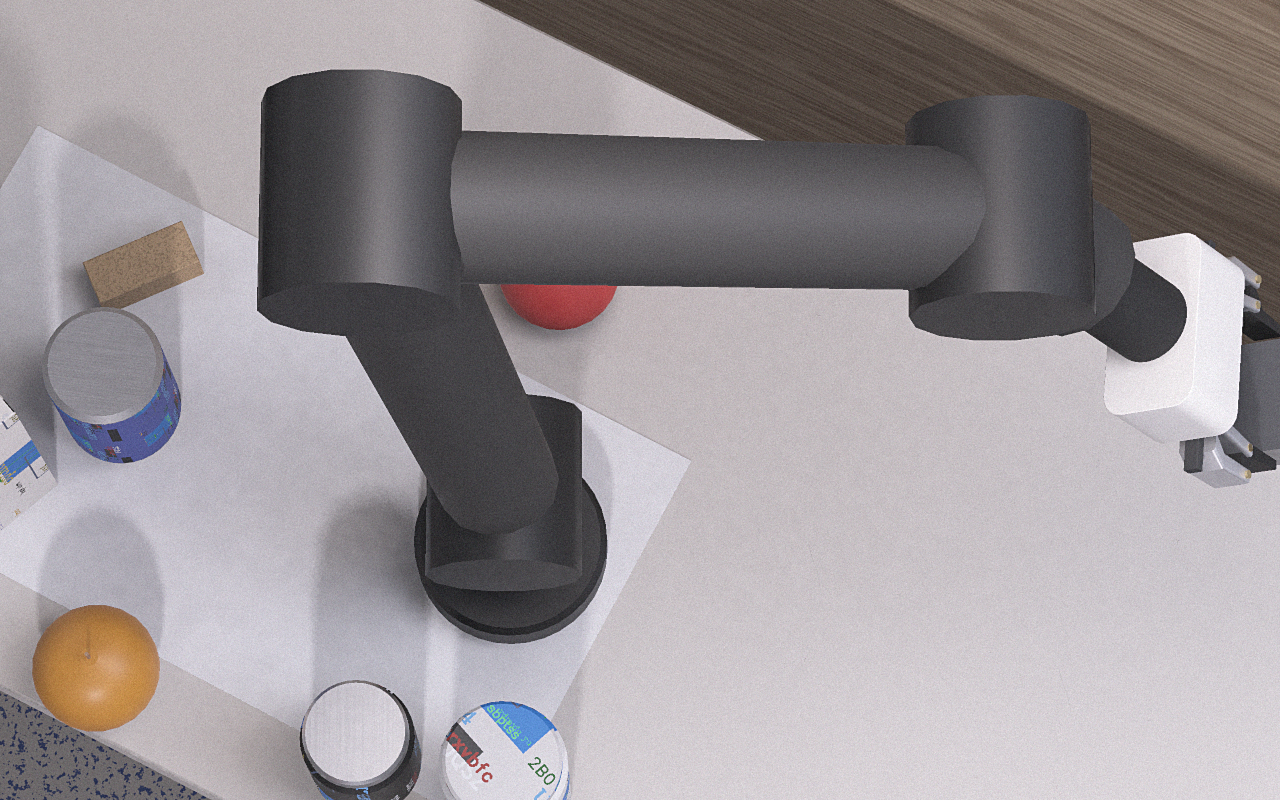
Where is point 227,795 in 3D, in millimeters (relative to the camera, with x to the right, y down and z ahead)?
(-255, 245, 2544)

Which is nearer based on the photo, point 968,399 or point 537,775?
point 537,775

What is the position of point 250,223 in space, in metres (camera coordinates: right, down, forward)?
(-0.250, -0.113, 2.636)

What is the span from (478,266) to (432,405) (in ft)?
0.737

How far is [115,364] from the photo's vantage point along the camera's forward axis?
2498 mm

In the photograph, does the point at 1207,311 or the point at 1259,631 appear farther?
the point at 1259,631

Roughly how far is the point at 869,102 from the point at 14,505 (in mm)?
773

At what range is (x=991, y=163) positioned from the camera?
1.986m

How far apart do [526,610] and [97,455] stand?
0.291 m

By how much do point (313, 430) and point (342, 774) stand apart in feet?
0.858

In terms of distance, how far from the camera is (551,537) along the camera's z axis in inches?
93.83

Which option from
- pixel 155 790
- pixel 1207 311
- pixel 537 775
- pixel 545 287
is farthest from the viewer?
pixel 155 790

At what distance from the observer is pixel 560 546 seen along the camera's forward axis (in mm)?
2389

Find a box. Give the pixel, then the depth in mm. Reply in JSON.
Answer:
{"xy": [143, 267], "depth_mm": 2597}

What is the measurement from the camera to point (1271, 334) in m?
2.223

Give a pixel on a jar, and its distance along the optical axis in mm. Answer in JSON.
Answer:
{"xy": [360, 743], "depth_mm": 2444}

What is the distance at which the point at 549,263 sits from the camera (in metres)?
1.884

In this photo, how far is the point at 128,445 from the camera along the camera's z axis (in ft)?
8.369

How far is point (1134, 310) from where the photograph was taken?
2.082 m
